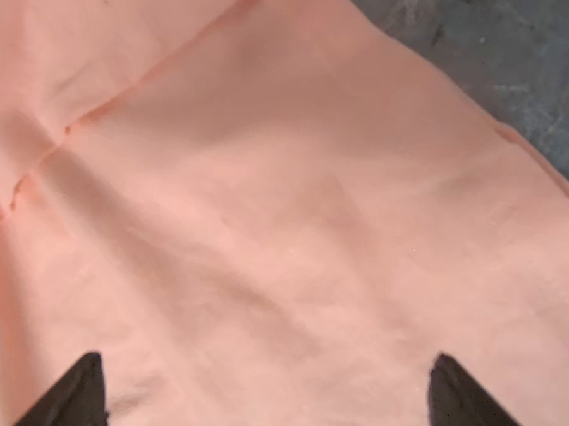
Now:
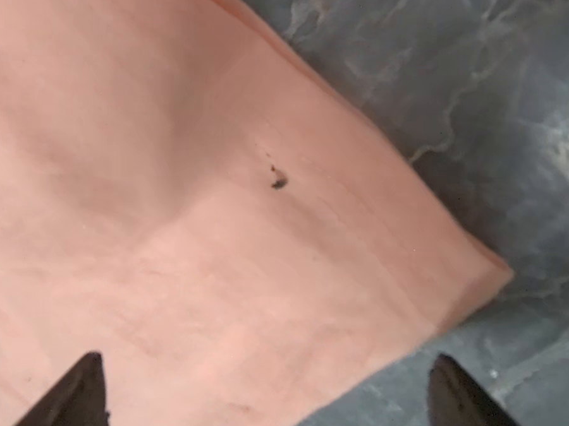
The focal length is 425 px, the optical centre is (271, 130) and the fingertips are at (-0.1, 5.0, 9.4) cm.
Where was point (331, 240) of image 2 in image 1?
out of view
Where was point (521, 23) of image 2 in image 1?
out of view
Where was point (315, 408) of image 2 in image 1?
out of view
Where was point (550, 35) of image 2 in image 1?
out of view
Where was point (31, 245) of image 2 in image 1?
[353, 400]
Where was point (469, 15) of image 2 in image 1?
out of view
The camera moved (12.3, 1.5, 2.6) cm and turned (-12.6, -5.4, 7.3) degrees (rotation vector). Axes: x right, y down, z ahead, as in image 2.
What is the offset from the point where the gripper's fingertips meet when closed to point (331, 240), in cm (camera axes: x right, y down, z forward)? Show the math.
Match in image 1: out of view, so can't triangulate
Estimated depth ≈ 10.4 cm
Right of the camera ≈ 1.5 cm
Down from the camera ≈ 2.5 cm
Offset = (right, down, depth) - fingertips = (1.5, 2.5, 10.4) - (-0.1, 5.0, 9.4) = (1.6, -2.5, 1.0) cm
Is that point where the fingertips would close? no
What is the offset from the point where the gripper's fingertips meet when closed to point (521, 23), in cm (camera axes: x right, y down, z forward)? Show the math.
Match in image 1: out of view, so can't triangulate
Estimated depth ≈ 7.8 cm
Right of the camera = (x - centre x) · depth / focal length = (521 - 271) · 7.8 / 425 = 4.6 cm
Down from the camera = (y - centre y) · depth / focal length = (23 - 130) · 7.8 / 425 = -2.0 cm
Offset = (right, down, depth) - fingertips = (4.6, -2.0, 7.8) - (-0.1, 5.0, 9.4) = (4.7, -7.0, -1.6) cm
Is that point where the fingertips would close? no
